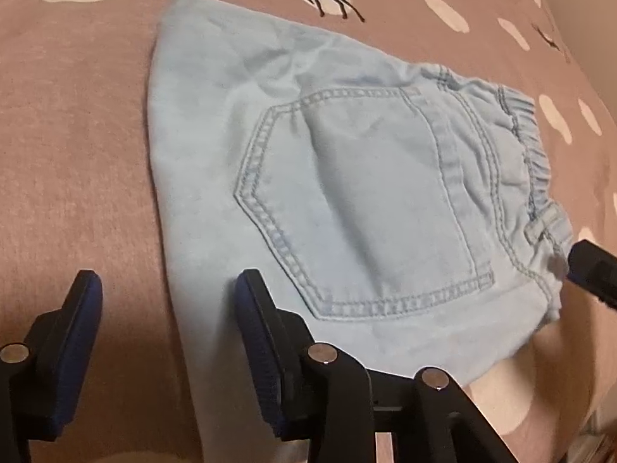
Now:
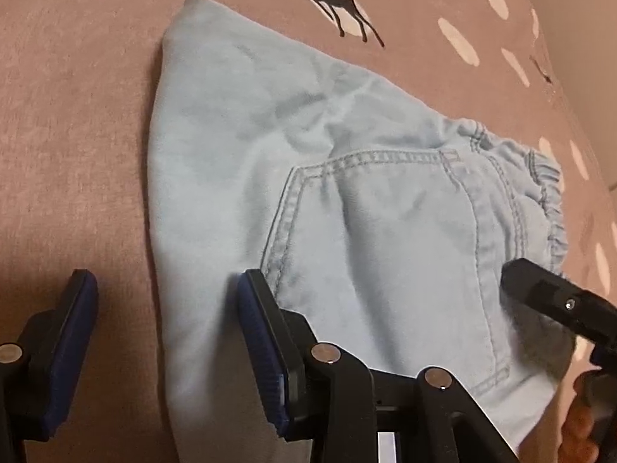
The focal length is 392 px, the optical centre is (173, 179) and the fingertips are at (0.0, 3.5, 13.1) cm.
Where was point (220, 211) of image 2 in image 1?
[205, 136]
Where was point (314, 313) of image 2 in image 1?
[285, 210]
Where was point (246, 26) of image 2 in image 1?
[213, 4]
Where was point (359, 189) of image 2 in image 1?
[320, 117]
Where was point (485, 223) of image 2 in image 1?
[445, 141]
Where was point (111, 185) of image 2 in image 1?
[122, 131]
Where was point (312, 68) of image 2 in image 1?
[272, 29]
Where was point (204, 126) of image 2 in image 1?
[187, 78]
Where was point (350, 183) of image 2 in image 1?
[313, 113]
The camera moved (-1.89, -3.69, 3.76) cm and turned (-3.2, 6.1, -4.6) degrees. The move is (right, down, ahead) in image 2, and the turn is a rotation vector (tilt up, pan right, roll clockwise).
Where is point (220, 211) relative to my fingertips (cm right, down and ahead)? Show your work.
In image 1: (205, 136)
Lens distortion: small
Without the rotation = (205, 136) rotated by (3.2, -6.1, 4.6) degrees = (168, 115)
Shift in y = 115 - 211 = -96 px
Pixels from centre = 115 - 179 = -64 px
Depth = (focal length * move down - pixels from centre * move ahead) / shift = (392 * (-3.69) - (-64) * 3.76) / (-96) = (-1446.48 - (-240.64)) / (-96) = -1205.84 / (-96) = 12.6 cm
Right of the camera = (x - centre x) * depth / focal length = (220 - 173) * 12.6 / 392 = 1.5 cm
Down from the camera = (y - centre y) * depth / focal length = (211 - 179) * 12.6 / 392 = 1.0 cm
Offset = (right, down, depth) - fingertips = (1.5, 1.0, 12.6) - (0.0, 3.5, 13.1) = (1.5, -2.5, -0.5) cm
Is that point where the fingertips would close? no
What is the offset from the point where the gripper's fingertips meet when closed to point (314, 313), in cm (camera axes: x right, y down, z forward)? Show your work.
In image 1: (285, 210)
Lens distortion: too large to triangulate
Estimated depth ~ 11.3 cm
Right of the camera ~ 4.5 cm
Down from the camera ~ 4.2 cm
Offset = (right, down, depth) - fingertips = (4.5, 4.2, 11.3) - (0.0, 3.5, 13.1) = (4.5, 0.7, -1.8) cm
Is that point where the fingertips would close? maybe
